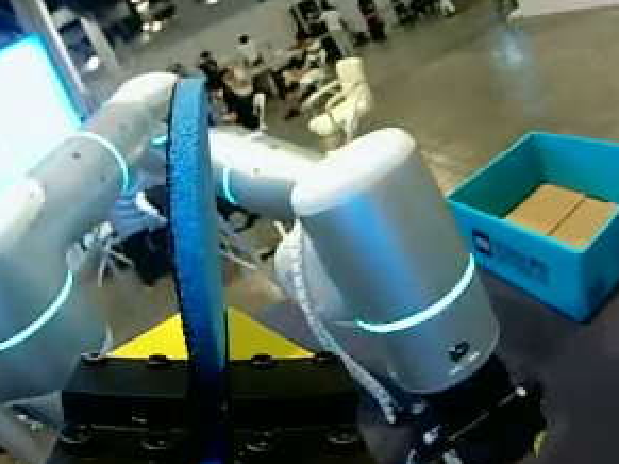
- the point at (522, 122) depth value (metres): 3.2
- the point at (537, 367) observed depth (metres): 0.6
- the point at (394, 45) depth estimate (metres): 6.7
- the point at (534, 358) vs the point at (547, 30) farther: point at (547, 30)
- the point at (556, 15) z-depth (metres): 5.0
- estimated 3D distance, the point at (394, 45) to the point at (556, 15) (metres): 2.7
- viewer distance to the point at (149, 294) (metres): 3.4
